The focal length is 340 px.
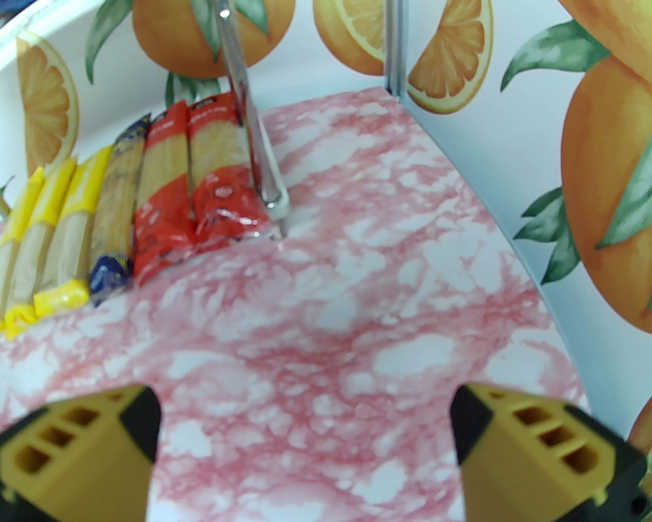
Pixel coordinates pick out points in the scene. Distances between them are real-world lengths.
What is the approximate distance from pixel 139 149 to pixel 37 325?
308 millimetres

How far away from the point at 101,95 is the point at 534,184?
688 millimetres

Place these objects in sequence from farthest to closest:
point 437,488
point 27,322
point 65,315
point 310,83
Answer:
1. point 310,83
2. point 65,315
3. point 27,322
4. point 437,488

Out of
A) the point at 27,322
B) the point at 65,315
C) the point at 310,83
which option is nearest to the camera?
the point at 27,322

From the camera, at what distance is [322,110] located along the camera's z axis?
1.839 feet

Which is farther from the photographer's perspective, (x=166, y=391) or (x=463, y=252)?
(x=463, y=252)

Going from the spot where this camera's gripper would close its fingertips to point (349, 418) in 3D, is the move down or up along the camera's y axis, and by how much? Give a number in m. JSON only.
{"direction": "down", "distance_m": 0.111}

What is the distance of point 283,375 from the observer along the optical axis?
317 millimetres

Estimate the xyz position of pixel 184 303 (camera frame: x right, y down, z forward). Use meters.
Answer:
(-0.140, 0.065, 0.374)

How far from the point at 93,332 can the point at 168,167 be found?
23.1cm

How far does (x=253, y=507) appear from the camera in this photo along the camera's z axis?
0.787 feet

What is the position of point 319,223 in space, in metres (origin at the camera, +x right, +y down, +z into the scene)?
(0.018, -0.029, 0.419)

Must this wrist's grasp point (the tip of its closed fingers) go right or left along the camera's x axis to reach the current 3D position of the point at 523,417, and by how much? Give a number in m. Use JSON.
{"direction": "right", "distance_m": 0.058}

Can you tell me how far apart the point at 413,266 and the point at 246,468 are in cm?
27.9

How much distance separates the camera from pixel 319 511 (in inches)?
9.23

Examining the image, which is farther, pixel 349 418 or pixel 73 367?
pixel 73 367

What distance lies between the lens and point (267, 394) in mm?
307

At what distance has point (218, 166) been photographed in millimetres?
332

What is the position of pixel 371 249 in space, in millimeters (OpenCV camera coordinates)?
(76, 3, 389)

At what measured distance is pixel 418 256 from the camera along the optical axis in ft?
1.237

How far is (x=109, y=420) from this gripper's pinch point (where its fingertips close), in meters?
0.057

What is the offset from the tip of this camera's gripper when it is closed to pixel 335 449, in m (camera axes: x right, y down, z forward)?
(0.026, 0.136, 0.180)

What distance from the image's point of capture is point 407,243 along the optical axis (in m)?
0.388

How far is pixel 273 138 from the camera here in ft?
1.729

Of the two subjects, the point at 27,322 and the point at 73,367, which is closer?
the point at 27,322

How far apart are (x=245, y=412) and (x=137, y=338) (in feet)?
0.517

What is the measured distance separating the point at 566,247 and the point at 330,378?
31.1cm
